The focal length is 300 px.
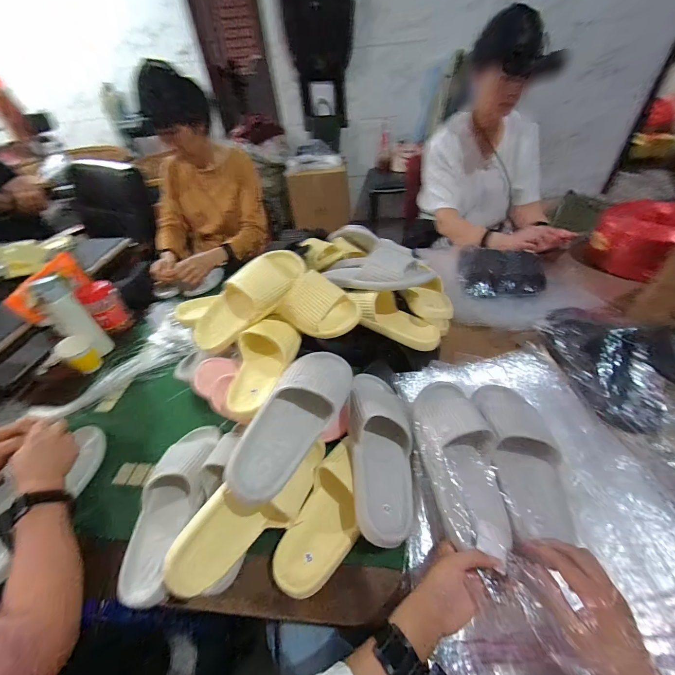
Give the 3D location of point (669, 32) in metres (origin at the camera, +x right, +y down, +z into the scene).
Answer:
(1.565, -1.435, 1.418)

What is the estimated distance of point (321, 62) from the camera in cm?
180.3

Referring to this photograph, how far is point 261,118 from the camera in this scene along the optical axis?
6.936ft

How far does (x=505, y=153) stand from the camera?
1.015m

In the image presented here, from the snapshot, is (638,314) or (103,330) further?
(103,330)

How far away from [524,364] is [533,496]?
9.29 inches

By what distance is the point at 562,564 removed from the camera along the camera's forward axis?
1.050ft

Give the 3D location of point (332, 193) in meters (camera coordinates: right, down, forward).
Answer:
(-0.029, -0.959, 2.028)

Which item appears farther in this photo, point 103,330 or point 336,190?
point 336,190

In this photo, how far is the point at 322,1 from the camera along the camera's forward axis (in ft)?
5.319

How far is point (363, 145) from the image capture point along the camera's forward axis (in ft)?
6.801

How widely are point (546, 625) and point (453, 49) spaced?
7.426 feet

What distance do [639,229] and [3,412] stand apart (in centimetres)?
157.6

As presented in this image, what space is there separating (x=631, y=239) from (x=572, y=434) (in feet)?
1.989

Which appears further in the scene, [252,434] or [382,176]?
[382,176]

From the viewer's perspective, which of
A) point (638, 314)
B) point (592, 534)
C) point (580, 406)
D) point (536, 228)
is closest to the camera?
point (592, 534)

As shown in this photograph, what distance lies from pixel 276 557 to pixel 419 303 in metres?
0.498

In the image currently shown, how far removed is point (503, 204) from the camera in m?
1.050

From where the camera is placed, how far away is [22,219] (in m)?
1.298

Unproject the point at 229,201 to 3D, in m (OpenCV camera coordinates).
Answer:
(-0.388, -0.489, 1.098)

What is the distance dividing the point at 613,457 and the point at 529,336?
253mm

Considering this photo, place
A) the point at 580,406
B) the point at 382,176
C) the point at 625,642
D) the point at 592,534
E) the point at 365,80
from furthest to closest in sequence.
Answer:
the point at 382,176
the point at 365,80
the point at 580,406
the point at 592,534
the point at 625,642

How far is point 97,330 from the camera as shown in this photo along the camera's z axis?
2.645ft
